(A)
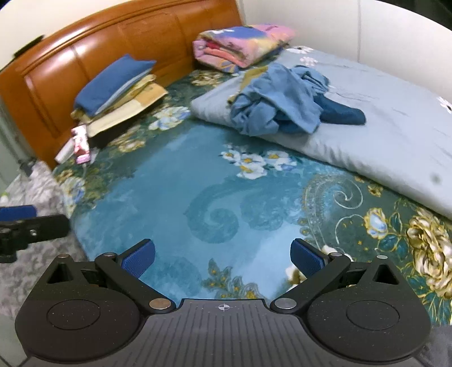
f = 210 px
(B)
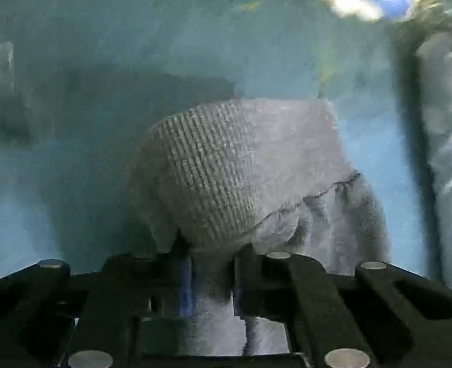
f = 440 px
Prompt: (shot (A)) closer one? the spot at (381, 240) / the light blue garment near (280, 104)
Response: the spot at (381, 240)

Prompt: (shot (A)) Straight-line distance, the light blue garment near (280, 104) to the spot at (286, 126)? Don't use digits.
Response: eight centimetres

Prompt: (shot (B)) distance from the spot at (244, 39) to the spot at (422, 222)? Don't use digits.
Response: twenty-three centimetres

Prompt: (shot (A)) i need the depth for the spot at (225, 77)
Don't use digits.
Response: one hundred six centimetres

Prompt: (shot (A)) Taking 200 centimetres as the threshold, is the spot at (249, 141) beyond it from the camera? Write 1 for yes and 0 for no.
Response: 0

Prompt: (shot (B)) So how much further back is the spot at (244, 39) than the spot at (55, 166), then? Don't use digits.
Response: seven centimetres

